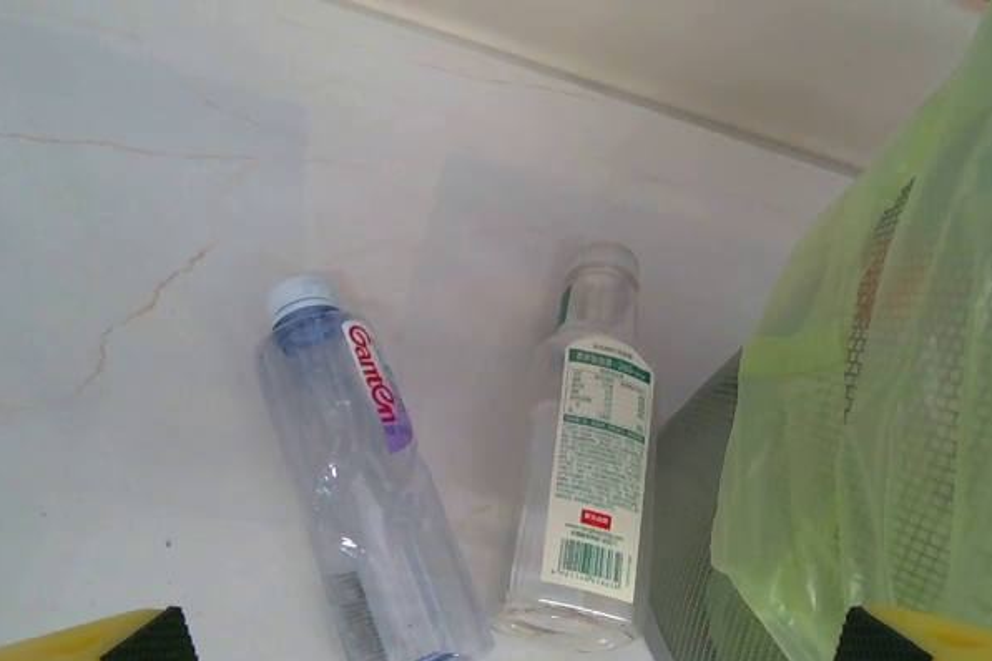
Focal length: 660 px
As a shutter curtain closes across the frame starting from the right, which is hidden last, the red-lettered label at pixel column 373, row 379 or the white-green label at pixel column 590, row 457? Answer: the red-lettered label
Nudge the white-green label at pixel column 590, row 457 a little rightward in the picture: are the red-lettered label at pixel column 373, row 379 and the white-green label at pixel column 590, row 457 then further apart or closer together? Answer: further apart
